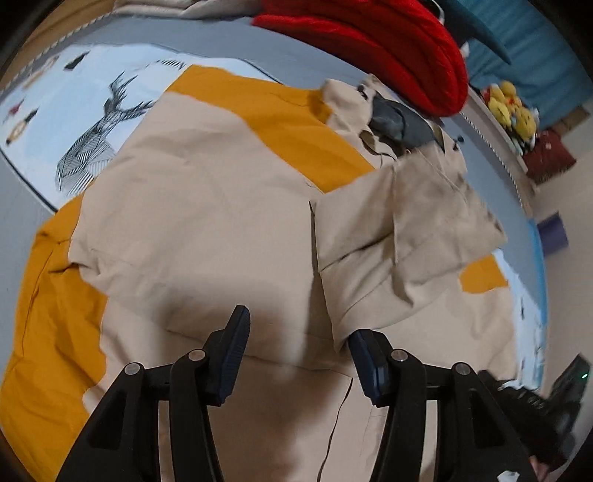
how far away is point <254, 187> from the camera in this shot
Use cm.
About 18.8 cm.
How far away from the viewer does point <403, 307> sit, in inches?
About 4.7 in.
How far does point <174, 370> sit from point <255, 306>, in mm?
About 97 mm.
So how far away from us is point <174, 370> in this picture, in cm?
About 6.4 cm.
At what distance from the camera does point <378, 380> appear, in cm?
About 6.7 cm.
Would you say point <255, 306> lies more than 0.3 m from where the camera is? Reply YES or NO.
NO.
